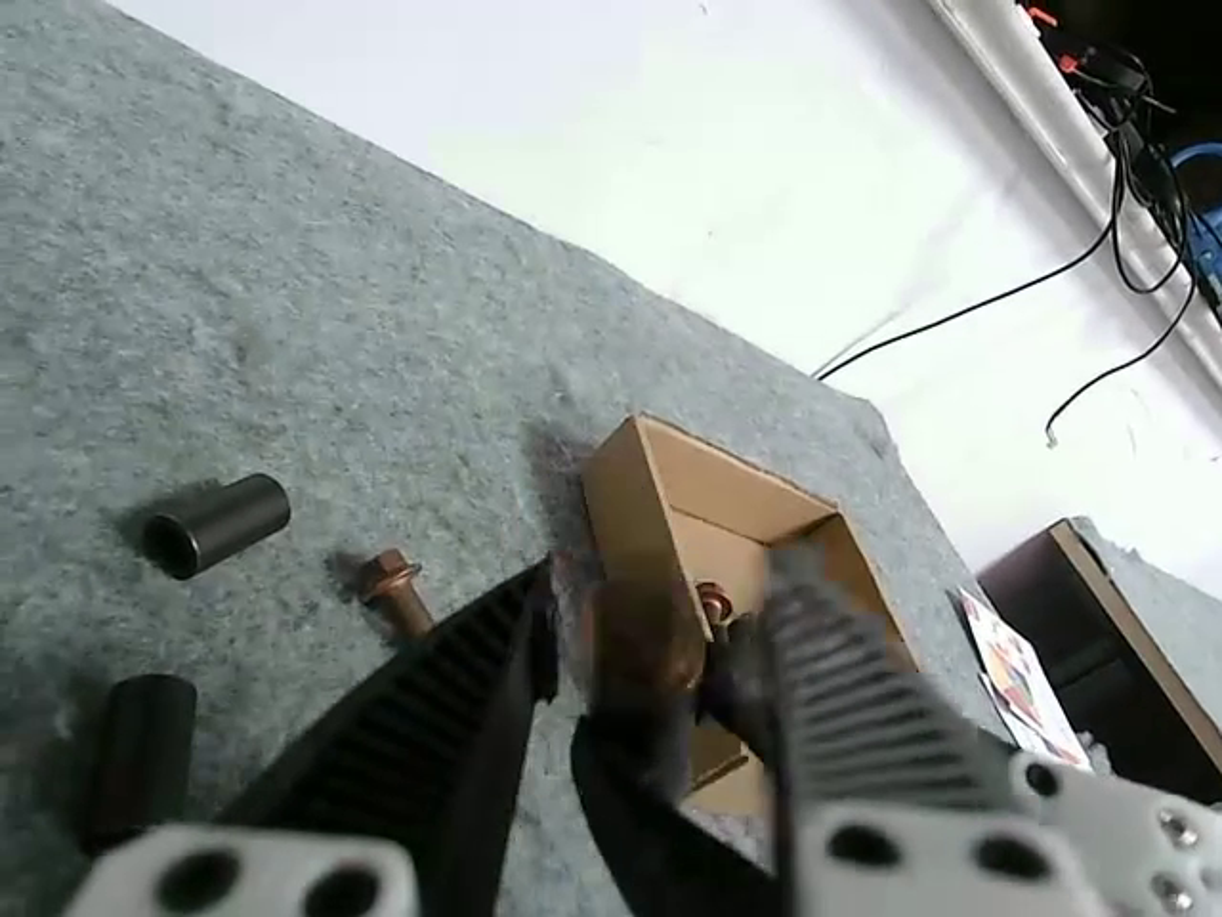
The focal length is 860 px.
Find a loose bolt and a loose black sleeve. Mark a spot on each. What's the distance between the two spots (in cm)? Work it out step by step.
Loose bolt: at (396, 587), depth ≈ 25.2 cm
Loose black sleeve: at (220, 522), depth ≈ 22.1 cm
Gap across the image ≈ 4.3 cm
Depth gap = 25.2 − 22.1 = 3.1 cm
Distance = √(gap across the image² + depth gap²) = √(4.3² + 3.1²) = 5.3 cm
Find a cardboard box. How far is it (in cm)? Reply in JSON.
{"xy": [640, 501], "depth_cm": 33.7}
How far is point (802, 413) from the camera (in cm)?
64.8
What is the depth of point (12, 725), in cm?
17.4
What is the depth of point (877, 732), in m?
0.09
